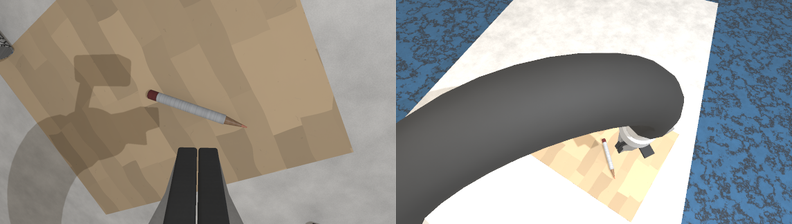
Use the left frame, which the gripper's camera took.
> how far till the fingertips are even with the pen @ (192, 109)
Around 10.5 centimetres to go.
